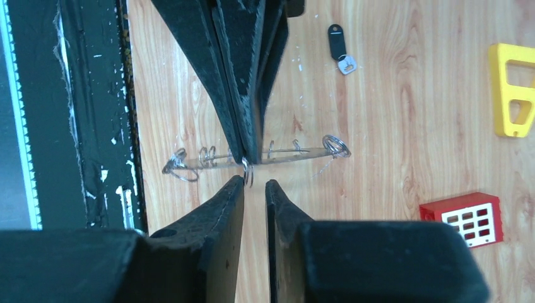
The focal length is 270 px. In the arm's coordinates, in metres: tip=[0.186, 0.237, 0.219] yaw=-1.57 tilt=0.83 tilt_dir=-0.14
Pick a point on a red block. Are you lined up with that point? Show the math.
Red block: at (469, 211)
Spot straight below the gripper: (239, 154)
Gap right in the image ≈ 0.304 m
Gap up in the image ≈ -0.081 m
Image right, in the arm's axes = (cos(yaw), sin(yaw)) = (cos(-1.57), sin(-1.57)) = (0.001, -1.000)
Image up, in the arm's axes = (-sin(yaw), cos(yaw)) = (1.000, 0.001)
Move = gap right * image right + gap up * image up = 0.304 * (0.001, -1.000) + (-0.081) * (1.000, 0.001) = (-0.081, -0.304) m
Target = tip + move = (0.186, 0.237) + (-0.081, -0.304) = (0.105, -0.067) m
Length of the move = sqrt((-0.081)^2 + (-0.304)^2) = 0.315 m
Lined up (within 0.02 m)? 0.315 >= 0.02, so no
